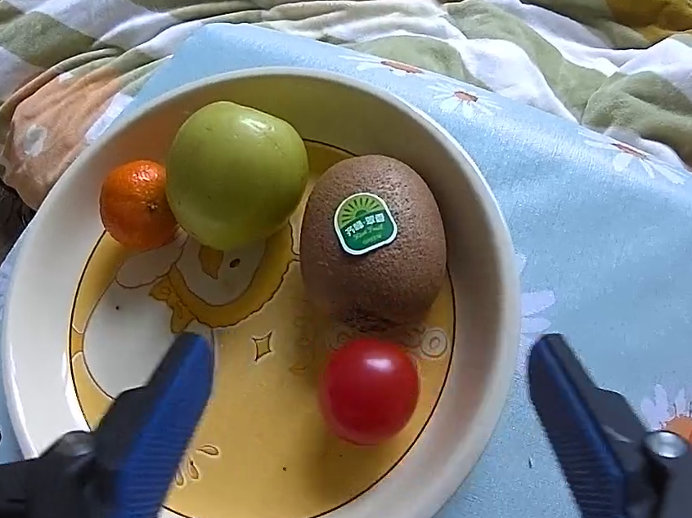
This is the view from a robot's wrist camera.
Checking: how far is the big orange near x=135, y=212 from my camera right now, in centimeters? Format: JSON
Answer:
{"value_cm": 18.3}
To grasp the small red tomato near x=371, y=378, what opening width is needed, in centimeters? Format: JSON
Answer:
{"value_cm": 3.0}
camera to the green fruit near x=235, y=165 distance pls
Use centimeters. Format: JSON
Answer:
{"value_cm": 16.7}
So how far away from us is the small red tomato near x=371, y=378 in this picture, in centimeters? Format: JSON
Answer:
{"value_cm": 14.5}
